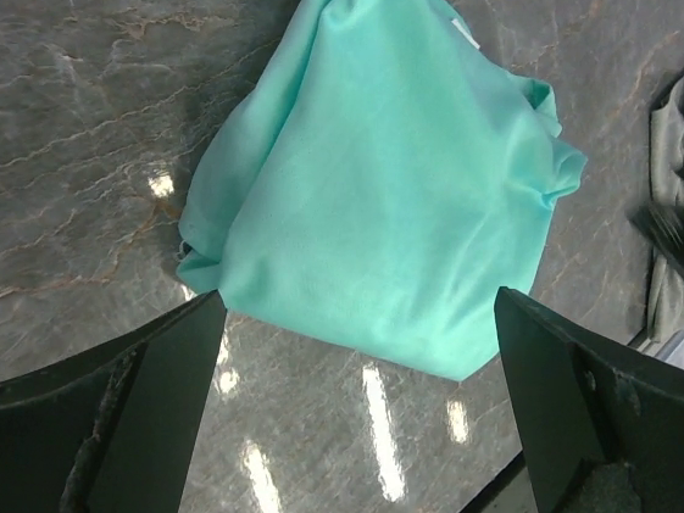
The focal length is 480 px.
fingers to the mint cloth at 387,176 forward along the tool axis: 8 cm
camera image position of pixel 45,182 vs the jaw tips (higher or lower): higher
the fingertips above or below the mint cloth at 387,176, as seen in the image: below
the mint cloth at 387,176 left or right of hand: right
